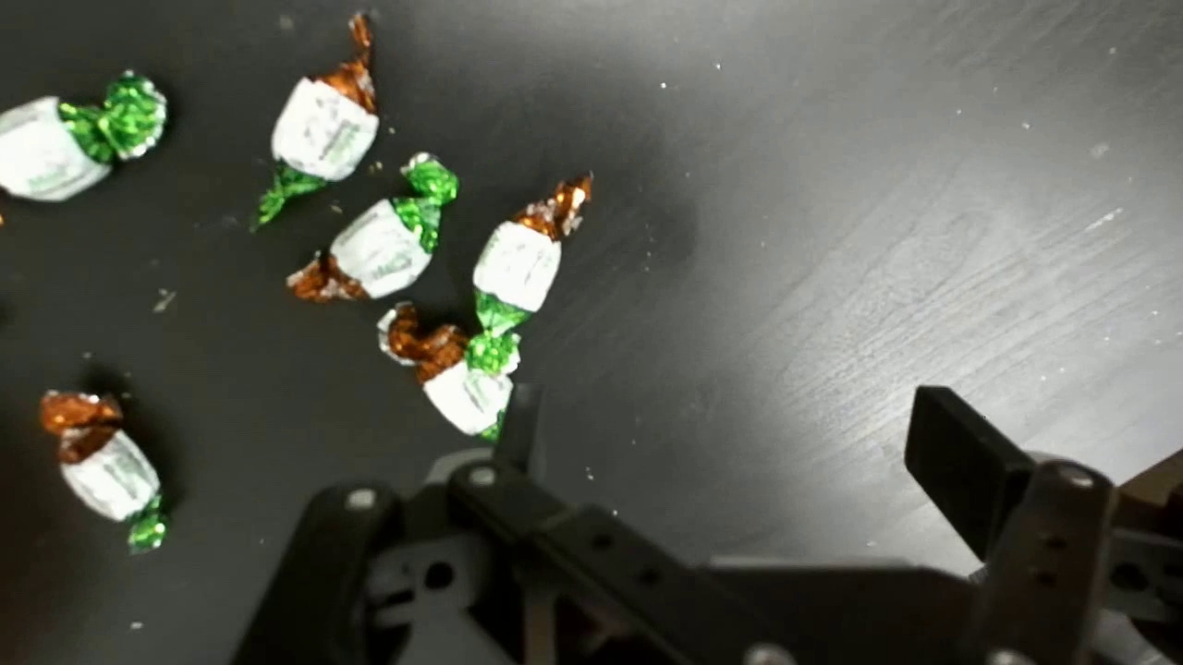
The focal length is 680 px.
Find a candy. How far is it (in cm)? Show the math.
Location: (108, 474)
Endpoints: (64, 392), (150, 548)
Size in the image = √((150 - 64)² + (548 - 392)²) = 178 px
Real size ≈ 5.5 cm
Depth = focal length · real size / size in the image = 680 · 5.5 / 178 = 21.0 cm
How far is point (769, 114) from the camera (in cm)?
19.8
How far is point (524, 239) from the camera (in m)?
0.188
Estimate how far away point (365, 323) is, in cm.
20.5
